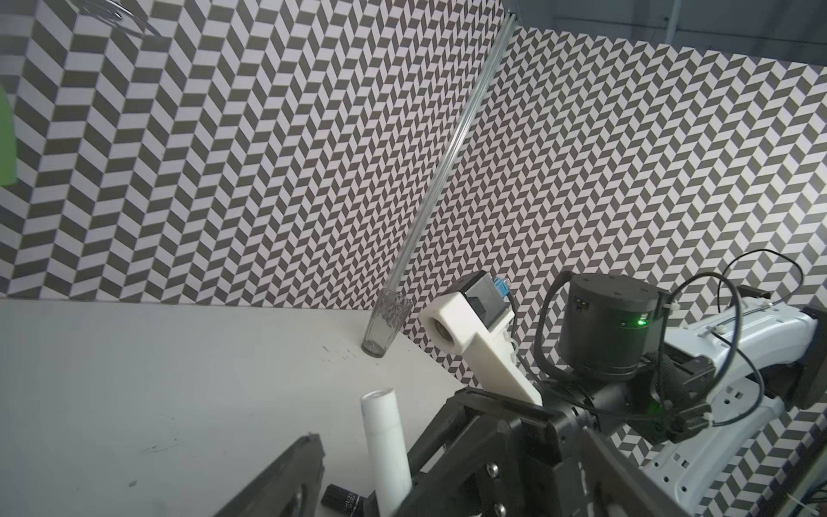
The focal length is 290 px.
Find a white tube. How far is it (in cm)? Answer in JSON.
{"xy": [380, 410], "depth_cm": 15.0}
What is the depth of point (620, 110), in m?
0.700
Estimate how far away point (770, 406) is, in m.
0.333
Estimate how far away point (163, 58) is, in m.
0.385
